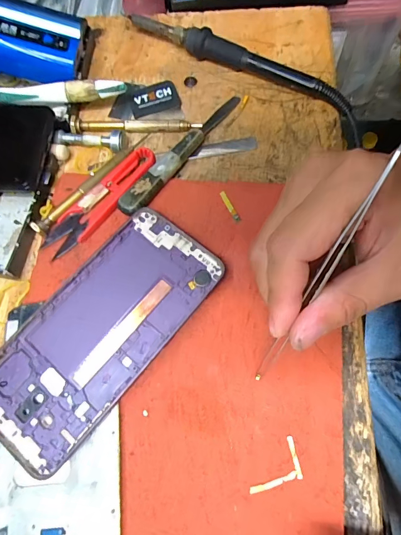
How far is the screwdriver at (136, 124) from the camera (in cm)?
28.1
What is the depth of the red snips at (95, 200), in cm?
25.5
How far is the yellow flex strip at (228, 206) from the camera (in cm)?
25.0
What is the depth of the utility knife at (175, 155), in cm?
26.6
